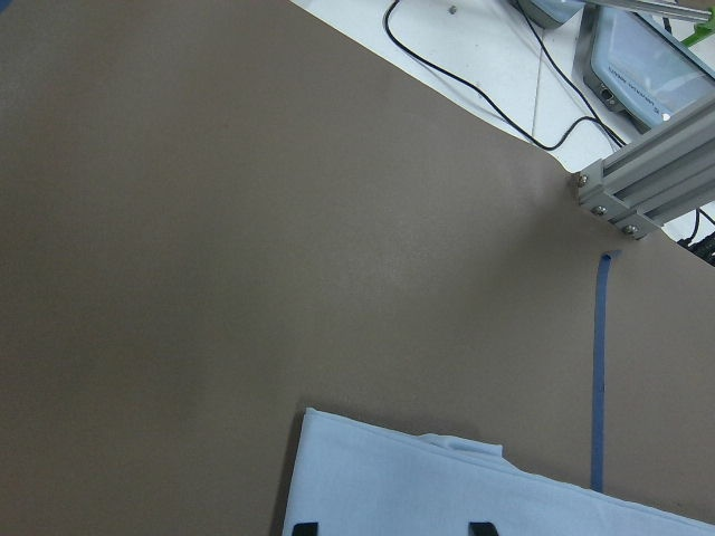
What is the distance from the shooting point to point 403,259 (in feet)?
1.000

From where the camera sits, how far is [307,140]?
0.305 meters

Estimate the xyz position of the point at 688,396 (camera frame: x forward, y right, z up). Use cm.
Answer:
(37.6, 24.0, -9.2)

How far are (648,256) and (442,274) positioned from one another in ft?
0.678

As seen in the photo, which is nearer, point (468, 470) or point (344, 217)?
point (468, 470)

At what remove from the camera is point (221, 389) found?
233 mm

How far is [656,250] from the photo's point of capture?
0.422 meters

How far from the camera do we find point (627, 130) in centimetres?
68.2

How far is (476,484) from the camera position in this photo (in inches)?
10.68

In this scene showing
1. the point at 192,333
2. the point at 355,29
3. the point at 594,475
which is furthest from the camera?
the point at 355,29

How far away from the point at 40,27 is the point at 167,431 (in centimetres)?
20.7

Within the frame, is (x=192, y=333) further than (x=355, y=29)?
No

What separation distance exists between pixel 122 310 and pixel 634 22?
2.667ft

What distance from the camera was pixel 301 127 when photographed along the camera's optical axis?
0.306 meters

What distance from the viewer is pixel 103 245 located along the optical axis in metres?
0.232

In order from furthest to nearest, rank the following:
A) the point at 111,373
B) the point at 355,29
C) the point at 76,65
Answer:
the point at 355,29 → the point at 76,65 → the point at 111,373

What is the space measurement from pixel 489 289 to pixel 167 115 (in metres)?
0.212

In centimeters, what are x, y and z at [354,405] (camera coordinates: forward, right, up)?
(25.8, -0.2, -6.7)

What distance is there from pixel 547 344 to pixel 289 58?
242 mm

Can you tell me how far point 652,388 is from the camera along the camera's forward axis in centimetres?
36.2

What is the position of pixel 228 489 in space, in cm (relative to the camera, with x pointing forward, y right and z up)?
(21.9, -5.5, -9.2)

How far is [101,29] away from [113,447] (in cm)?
21.0

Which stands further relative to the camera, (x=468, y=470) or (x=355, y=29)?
(x=355, y=29)
